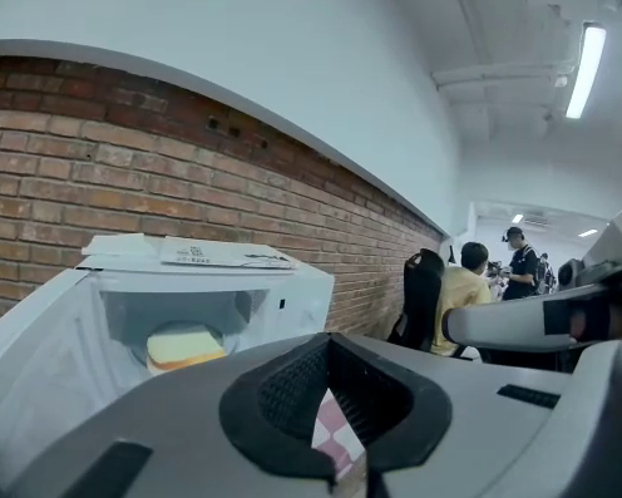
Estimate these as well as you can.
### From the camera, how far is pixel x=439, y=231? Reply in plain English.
It's about 225.0 cm away.

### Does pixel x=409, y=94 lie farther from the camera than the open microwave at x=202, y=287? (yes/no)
yes

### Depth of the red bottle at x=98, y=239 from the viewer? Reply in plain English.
I don't see the red bottle anywhere in the frame.

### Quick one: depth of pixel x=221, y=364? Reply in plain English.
It's about 7.4 cm away.

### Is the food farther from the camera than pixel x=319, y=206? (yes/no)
no

